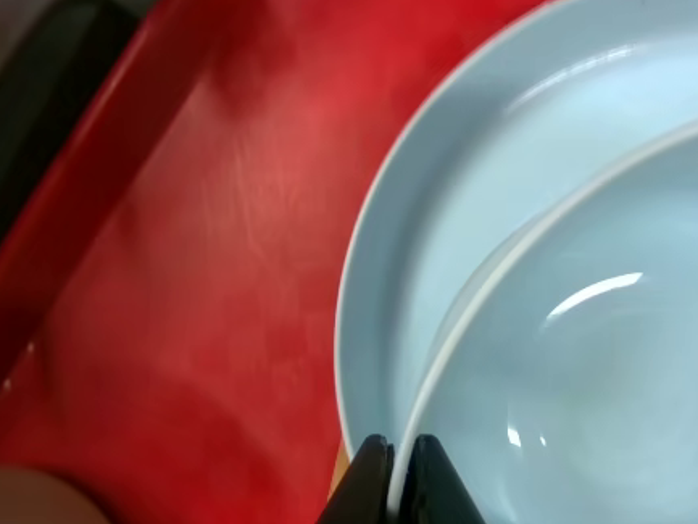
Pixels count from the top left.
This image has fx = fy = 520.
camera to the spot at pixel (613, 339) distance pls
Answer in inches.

Approx. 4.4 inches

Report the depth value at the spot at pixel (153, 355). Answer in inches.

Approx. 6.6 inches

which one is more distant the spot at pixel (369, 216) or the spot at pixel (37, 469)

The spot at pixel (37, 469)

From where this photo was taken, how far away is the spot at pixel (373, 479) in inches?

Approx. 2.9 inches

